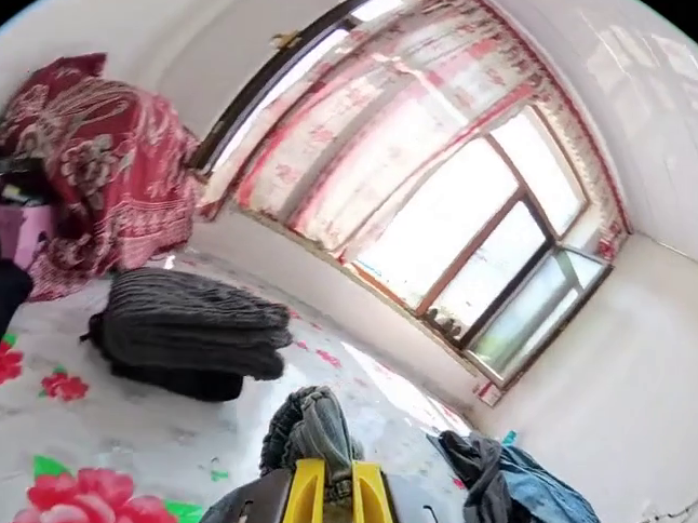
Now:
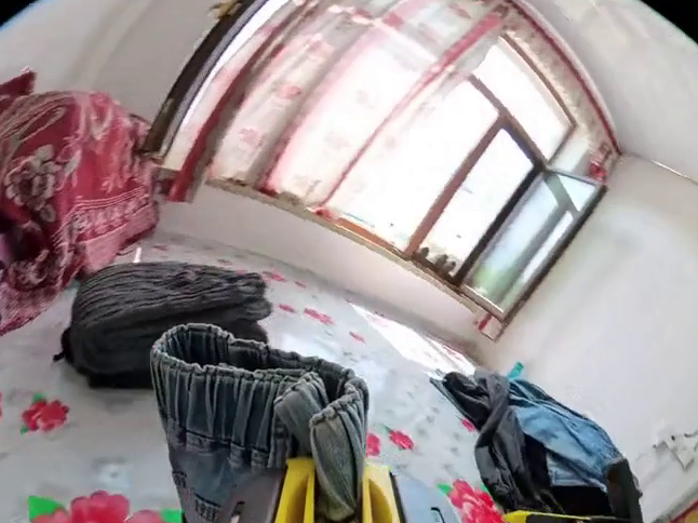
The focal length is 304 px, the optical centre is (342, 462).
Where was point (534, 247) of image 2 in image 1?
[538, 321]
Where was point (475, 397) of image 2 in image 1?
[468, 457]
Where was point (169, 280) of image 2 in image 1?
[203, 292]
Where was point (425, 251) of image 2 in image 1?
[434, 312]
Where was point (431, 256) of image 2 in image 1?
[439, 318]
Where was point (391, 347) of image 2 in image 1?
[393, 399]
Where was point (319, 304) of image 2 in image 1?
[330, 346]
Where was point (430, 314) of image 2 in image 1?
[433, 374]
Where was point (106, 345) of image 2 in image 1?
[136, 337]
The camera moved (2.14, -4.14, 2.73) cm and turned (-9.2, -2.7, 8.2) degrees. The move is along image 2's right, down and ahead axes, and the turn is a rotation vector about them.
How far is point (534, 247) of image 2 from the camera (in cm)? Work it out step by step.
Same point in image 1: (538, 321)
Lens distortion: too large to triangulate
Depth ~ 191.4 cm
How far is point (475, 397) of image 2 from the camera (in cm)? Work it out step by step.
Same point in image 1: (468, 457)
Lens distortion: too large to triangulate
Depth ~ 120.1 cm
